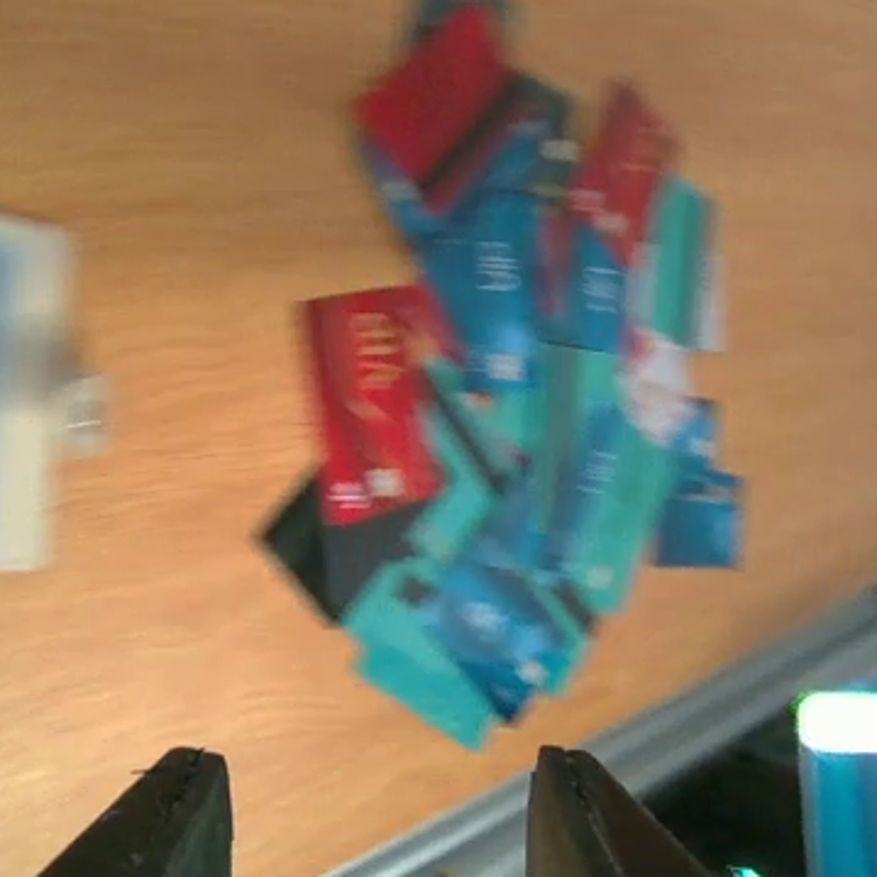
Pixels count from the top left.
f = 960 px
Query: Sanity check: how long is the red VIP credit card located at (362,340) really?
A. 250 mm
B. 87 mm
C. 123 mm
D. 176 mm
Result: B
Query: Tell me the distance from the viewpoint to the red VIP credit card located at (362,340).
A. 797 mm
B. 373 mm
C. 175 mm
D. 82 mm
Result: B
